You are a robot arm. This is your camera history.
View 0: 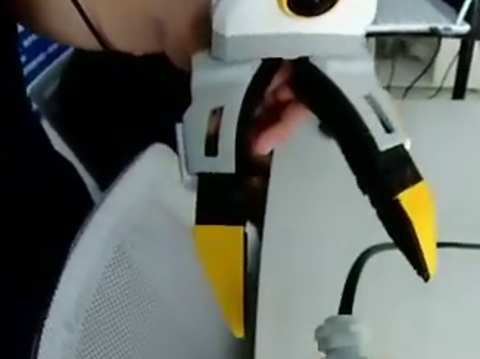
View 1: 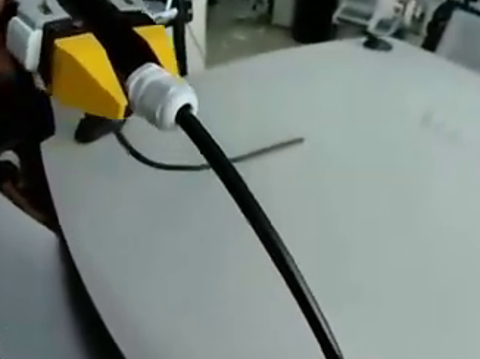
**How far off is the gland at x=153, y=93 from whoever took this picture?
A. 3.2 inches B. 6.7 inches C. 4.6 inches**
C. 4.6 inches

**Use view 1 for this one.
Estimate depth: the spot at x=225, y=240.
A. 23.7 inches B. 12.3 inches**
B. 12.3 inches

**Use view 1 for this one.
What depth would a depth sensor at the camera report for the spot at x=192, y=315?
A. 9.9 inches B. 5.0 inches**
A. 9.9 inches

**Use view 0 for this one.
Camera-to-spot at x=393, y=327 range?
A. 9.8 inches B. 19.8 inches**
A. 9.8 inches

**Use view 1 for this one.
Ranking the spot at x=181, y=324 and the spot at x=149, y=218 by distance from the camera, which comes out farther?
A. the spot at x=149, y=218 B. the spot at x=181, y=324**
A. the spot at x=149, y=218

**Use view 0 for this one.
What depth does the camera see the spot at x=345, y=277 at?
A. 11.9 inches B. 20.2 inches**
A. 11.9 inches

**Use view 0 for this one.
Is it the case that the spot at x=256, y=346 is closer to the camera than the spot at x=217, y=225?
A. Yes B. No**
B. No

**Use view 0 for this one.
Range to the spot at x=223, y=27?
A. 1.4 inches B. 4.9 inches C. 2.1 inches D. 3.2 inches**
B. 4.9 inches

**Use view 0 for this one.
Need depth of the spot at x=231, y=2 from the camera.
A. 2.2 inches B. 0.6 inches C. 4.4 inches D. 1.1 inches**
C. 4.4 inches

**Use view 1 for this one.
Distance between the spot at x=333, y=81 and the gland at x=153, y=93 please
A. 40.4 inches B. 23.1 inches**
B. 23.1 inches

